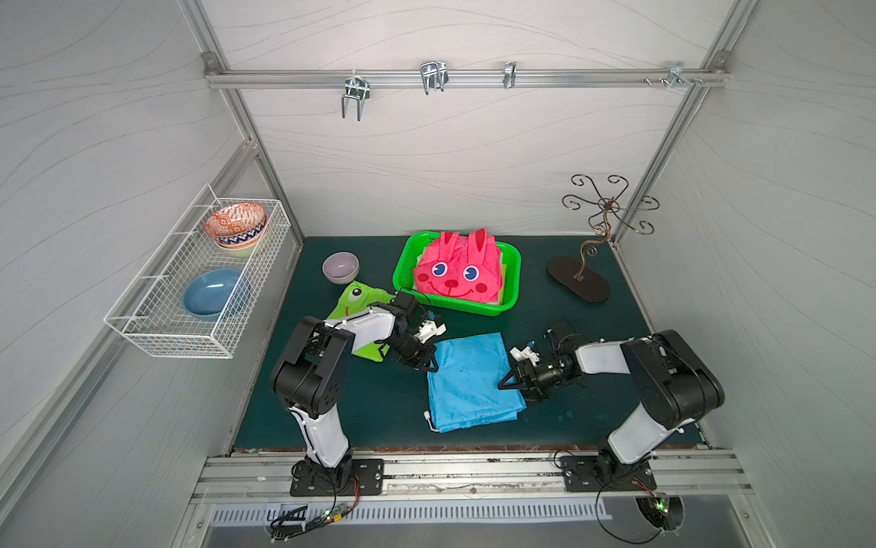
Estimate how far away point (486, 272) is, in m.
1.039
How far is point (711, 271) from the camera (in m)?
0.834
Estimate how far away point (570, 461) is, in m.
0.769
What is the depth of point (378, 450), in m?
0.792
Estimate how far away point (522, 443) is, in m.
0.801
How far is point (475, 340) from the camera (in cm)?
94.4
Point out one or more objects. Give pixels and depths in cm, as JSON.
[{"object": "pink bunny raincoat", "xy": [468, 267], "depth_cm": 103.6}, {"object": "small purple bowl", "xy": [340, 268], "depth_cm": 110.6}, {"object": "dark metal jewelry stand", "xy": [569, 276], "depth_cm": 110.6}]
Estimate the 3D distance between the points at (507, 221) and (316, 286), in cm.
69.1
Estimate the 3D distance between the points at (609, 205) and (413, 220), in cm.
63.7
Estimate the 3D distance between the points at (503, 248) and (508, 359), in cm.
36.0
